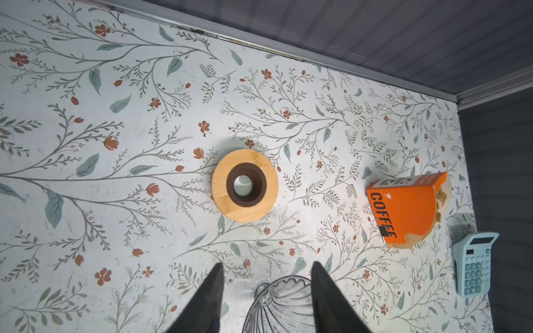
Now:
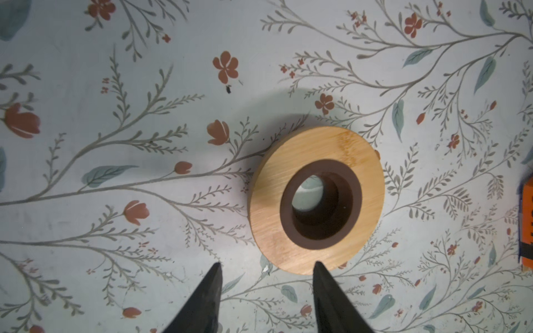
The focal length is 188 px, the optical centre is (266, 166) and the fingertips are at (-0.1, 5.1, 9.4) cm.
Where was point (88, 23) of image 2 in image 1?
[149, 108]
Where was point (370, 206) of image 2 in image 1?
[271, 186]
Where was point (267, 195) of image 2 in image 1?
[219, 176]
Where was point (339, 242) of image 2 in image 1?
[257, 204]
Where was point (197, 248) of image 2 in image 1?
[182, 213]
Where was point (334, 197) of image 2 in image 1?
[256, 186]
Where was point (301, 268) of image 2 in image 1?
[238, 217]
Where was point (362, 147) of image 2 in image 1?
[264, 159]
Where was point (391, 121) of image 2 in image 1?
[284, 153]
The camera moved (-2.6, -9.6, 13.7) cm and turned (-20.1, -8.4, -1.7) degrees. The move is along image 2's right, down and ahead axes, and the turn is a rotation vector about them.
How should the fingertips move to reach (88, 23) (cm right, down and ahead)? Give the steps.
Match in image 1: (149, 108)
Lens distortion: small
Corrected for the turn = (149, 108) rotated by (20.1, 8.4, 1.7) degrees = (170, 29)
Disparity in x = 170 - 88 = 82 px
Pixels from centre = 170 - 266 = -96 px
Depth = (focal length * move right - pixels from centre * move ahead) / disparity = (188 * (-2.6) - (-96) * 13.7) / 82 = (-488.8 - (-1315.2)) / 82 = 826.4 / 82 = 10.1 cm
Right of the camera ≈ -9.6 cm
Down from the camera ≈ -7.3 cm
Offset = (right, down, depth) - fingertips = (-9.6, -7.3, 10.1) - (-0.1, 5.1, 9.4) = (-9.5, -12.4, 0.7) cm
Between the fingers? no
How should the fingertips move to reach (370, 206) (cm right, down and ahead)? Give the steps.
Match in image 1: (271, 186)
Lens distortion: small
Corrected for the turn = (271, 186) rotated by (20.1, 8.4, 1.7) degrees = (300, 119)
Disparity in y = 119 - 206 = -87 px
Pixels from centre = 119 - 166 = -47 px
Depth = (focal length * move down - pixels from centre * move ahead) / disparity = (188 * (-9.6) - (-47) * 13.7) / (-87) = (-1804.8 - (-643.9)) / (-87) = -1160.9 / (-87) = 13.3 cm
Right of the camera ≈ 7.4 cm
Down from the camera ≈ 2.6 cm
Offset = (right, down, depth) - fingertips = (7.4, 2.6, 13.3) - (-0.1, 5.1, 9.4) = (7.5, -2.5, 3.9) cm
Between the fingers? no
